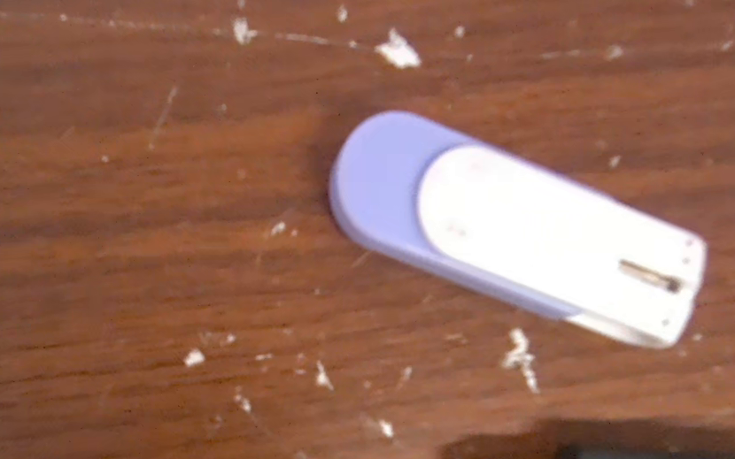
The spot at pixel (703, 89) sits 4.7 in from the camera.
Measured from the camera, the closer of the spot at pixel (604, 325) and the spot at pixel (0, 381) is the spot at pixel (0, 381).
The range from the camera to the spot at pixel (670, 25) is 4.7 in.
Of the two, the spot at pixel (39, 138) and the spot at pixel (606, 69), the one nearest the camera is the spot at pixel (39, 138).
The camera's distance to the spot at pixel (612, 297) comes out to 3.8 in.
